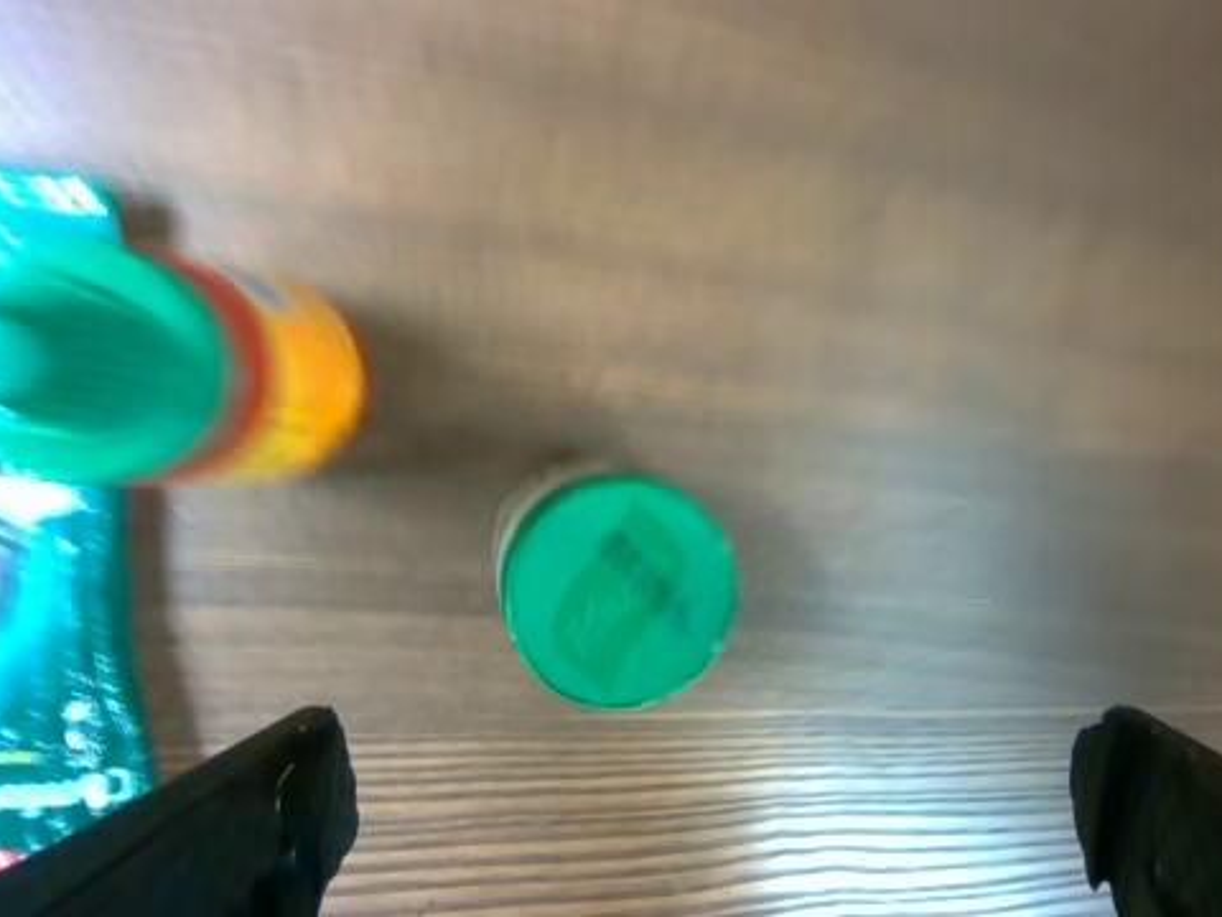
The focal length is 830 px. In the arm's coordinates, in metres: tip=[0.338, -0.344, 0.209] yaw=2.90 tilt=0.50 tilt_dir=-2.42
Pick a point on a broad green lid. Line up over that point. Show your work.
Broad green lid: at (617, 582)
Going straight down, the gripper lands at: (573, 561)
Error right in the image ~ 0.012 m
Error up in the image ~ -0.005 m
Image right, in the arm's axes = (cos(yaw), sin(yaw)) = (cos(2.90), sin(2.90)) = (-0.971, 0.239)
Image up, in the arm's axes = (-sin(yaw), cos(yaw)) = (-0.239, -0.971)
Move = error right * image right + error up * image up = 0.012 * (-0.971, 0.239) + (-0.005) * (-0.239, -0.971) = (-0.010, 0.008) m
Goal = tip + move = (0.338, -0.344) + (-0.010, 0.008) = (0.328, -0.336) m
Distance to move = sqrt((-0.010)**2 + 0.008**2) = 0.013 m
Lined up before the move (within 0.02 m)? 0.013 < 0.02, so yes
